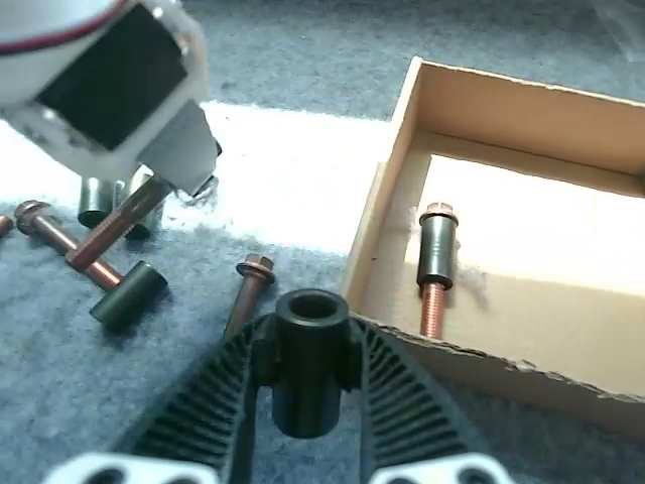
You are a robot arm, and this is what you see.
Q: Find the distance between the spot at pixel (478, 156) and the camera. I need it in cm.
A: 27.6 centimetres or so.
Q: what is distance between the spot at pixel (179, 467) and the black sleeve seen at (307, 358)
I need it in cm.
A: approx 4.4 centimetres
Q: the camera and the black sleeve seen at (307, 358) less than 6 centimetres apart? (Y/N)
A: N.
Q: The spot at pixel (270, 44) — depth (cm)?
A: 33.5 centimetres from the camera.
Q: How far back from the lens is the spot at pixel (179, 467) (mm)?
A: 71 millimetres from the camera.
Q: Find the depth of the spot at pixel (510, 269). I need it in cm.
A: 23.6 centimetres.
